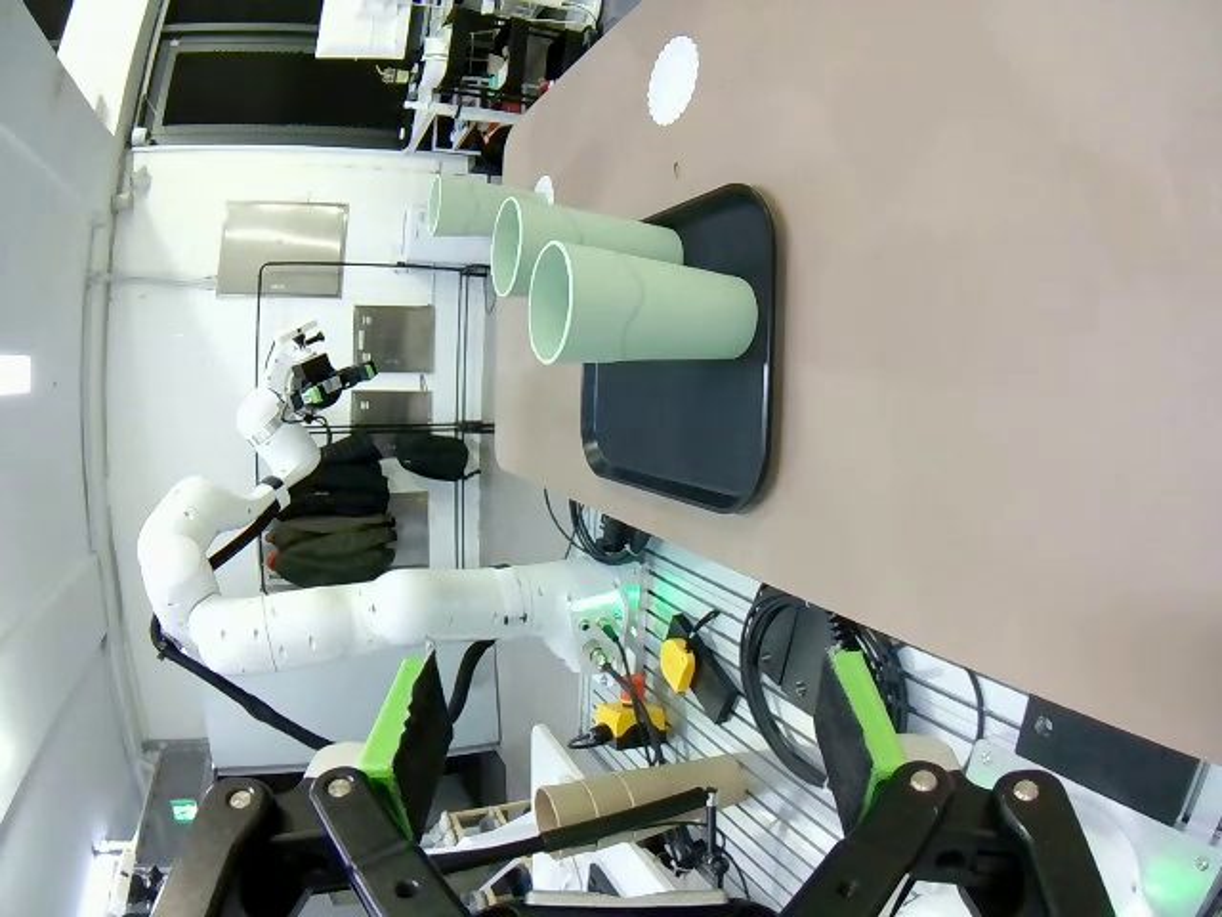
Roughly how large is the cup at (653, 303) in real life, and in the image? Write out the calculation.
Real size ≈ 17.1 cm
Endpoints: (529, 303), (755, 303)
Size in the image = 755 - 529 = 226 px
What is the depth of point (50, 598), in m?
2.665
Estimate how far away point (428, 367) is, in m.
4.263
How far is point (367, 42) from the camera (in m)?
2.600
